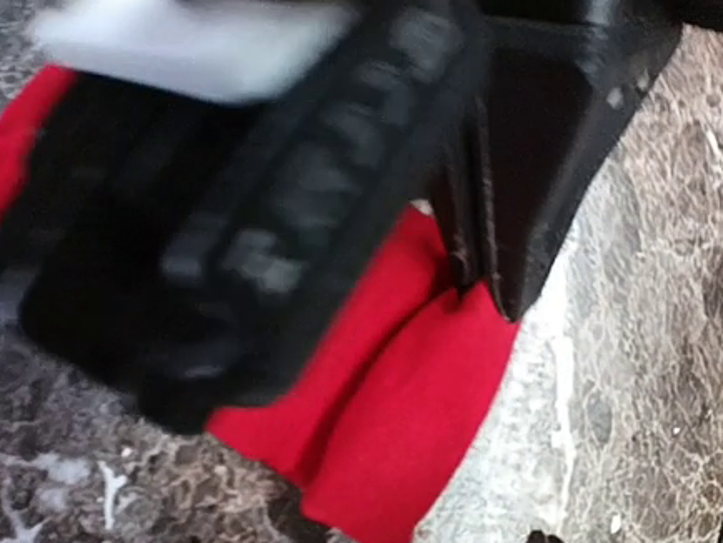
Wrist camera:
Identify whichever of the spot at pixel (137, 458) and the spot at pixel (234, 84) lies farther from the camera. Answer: spot at pixel (137, 458)
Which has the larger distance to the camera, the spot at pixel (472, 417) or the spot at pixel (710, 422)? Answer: spot at pixel (710, 422)
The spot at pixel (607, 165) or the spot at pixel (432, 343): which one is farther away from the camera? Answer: spot at pixel (607, 165)
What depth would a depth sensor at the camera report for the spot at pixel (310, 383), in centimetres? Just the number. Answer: 13.6
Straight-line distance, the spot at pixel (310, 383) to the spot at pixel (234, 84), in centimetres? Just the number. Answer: 10.9
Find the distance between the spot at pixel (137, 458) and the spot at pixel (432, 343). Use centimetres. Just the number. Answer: 8.1
